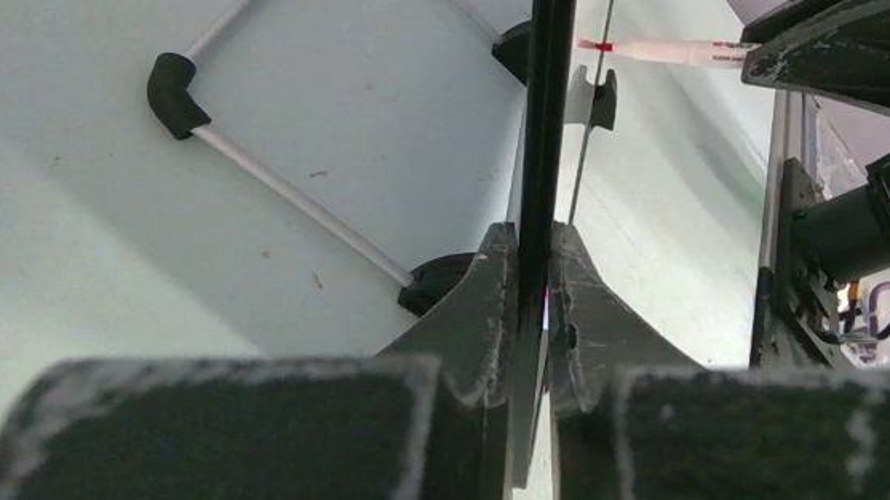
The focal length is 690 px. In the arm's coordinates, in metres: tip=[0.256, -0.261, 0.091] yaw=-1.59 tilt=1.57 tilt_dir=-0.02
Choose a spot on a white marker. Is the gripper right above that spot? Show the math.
White marker: pixel (689, 53)
Where the gripper would land: (313, 366)
Gap right in the image ≈ 0.082 m
Gap up in the image ≈ 0.124 m
Image right, in the arm's axes = (cos(yaw), sin(yaw)) = (cos(-1.59), sin(-1.59)) = (-0.019, -1.000)
Image up, in the arm's axes = (-sin(yaw), cos(yaw)) = (1.000, -0.019)
Move = gap right × image right + gap up × image up = 0.082 × (-0.019, -1.000) + 0.124 × (1.000, -0.019) = (0.122, -0.084) m
Goal = tip + move = (0.256, -0.261) + (0.122, -0.084) = (0.378, -0.345) m
Length of the move = √(0.122² + (-0.084)²) = 0.148 m
Lined up (within 0.02 m)? 0.148 ≥ 0.02, so no
